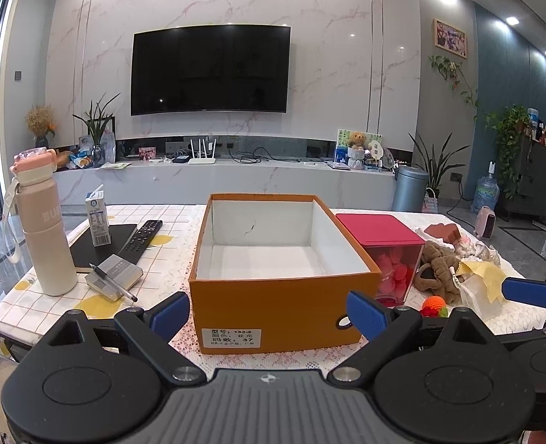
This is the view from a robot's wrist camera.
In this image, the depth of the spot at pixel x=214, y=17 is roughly one hundred fifty-three centimetres.
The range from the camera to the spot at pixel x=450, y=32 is one hundred sixty centimetres.
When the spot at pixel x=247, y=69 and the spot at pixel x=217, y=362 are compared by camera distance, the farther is the spot at pixel x=247, y=69.
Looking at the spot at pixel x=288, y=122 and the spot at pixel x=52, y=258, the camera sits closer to the spot at pixel x=52, y=258.
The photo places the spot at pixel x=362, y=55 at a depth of one hundred seventy-one centimetres.
